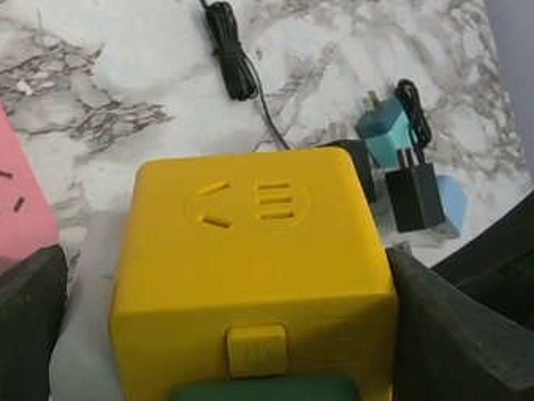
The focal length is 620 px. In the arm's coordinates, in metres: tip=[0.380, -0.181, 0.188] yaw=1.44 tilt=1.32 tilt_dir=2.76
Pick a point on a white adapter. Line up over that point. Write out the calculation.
White adapter: pixel (86, 390)
Going straight down, the gripper lands at: (224, 263)
Offset right in the picture ≈ -0.027 m
Offset up in the picture ≈ -0.029 m
Picture right, in the arm's axes = (cos(yaw), sin(yaw)) = (cos(1.44), sin(1.44)) = (0.130, 0.991)
Picture up, in the arm's axes = (-sin(yaw), cos(yaw)) = (-0.991, 0.130)
Move = offset right × picture right + offset up × picture up = -0.027 × (0.130, 0.991) + (-0.029) × (-0.991, 0.130) = (0.025, -0.031) m
New position = tip + move = (0.380, -0.181) + (0.025, -0.031) = (0.405, -0.212) m
Distance to move = √(0.025² + (-0.031)²) = 0.040 m
Lined up to begin with (within 0.02 m)? 0.040 ≥ 0.02, so no
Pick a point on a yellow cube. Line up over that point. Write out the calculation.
Yellow cube: pixel (252, 271)
Going straight down, the gripper lands at: (224, 263)
Offset right in the picture ≈ -0.013 m (measured parallel to the ground, though from here the point appears right of the landing spot)
Offset up in the picture ≈ -0.007 m
Picture right, in the arm's axes = (cos(yaw), sin(yaw)) = (cos(1.44), sin(1.44)) = (0.130, 0.991)
Picture up, in the arm's axes = (-sin(yaw), cos(yaw)) = (-0.991, 0.130)
Move = offset right × picture right + offset up × picture up = -0.013 × (0.130, 0.991) + (-0.007) × (-0.991, 0.130) = (0.005, -0.014) m
New position = tip + move = (0.380, -0.181) + (0.005, -0.014) = (0.385, -0.195) m
Distance to move = √(0.005² + (-0.014)²) = 0.015 m
Lined up to begin with (within 0.02 m)? 0.015 < 0.02, so yes
